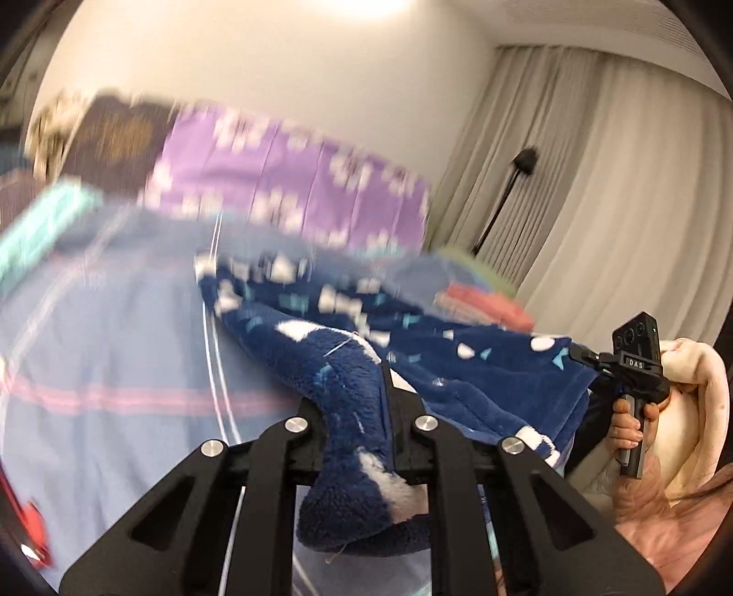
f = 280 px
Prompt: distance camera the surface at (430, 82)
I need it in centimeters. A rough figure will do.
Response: It's 140 cm away.

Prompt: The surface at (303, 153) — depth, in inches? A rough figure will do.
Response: The surface at (303, 153) sits about 47 in away.

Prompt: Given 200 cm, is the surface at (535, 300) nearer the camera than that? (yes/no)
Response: yes

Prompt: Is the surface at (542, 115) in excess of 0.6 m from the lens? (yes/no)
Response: yes

